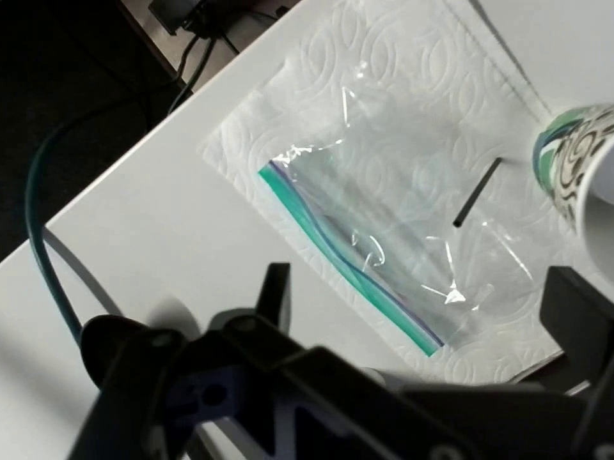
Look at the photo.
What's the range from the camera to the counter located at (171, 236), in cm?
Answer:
Roughly 35.5 cm.
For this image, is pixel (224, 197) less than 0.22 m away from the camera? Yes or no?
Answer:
no
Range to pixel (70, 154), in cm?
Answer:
Its depth is about 133.5 cm.
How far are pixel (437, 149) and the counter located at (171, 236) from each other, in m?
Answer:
0.201 m
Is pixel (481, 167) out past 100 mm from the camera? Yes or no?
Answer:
yes
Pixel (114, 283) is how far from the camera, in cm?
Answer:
Approximately 37.8 cm.
